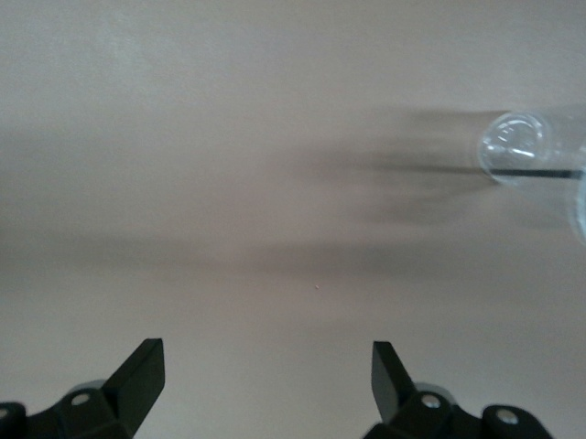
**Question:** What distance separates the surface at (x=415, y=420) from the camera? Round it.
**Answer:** 10 centimeters

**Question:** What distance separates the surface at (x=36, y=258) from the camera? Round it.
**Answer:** 34 centimeters

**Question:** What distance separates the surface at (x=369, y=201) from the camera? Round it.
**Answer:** 33 centimeters

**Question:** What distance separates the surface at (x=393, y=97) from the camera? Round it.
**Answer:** 30 centimeters

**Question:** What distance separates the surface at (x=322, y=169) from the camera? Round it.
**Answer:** 32 centimeters

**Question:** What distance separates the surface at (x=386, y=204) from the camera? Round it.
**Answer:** 33 centimeters

